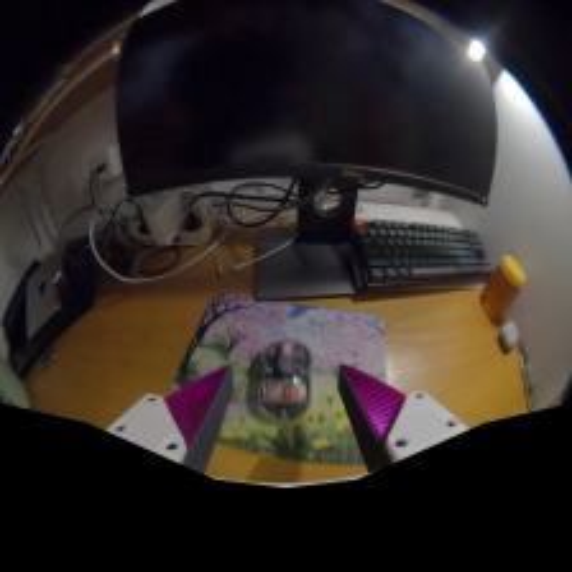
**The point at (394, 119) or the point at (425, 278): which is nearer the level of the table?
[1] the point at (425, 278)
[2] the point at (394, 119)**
[1]

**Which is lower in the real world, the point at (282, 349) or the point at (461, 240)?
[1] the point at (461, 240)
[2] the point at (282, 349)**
[2]

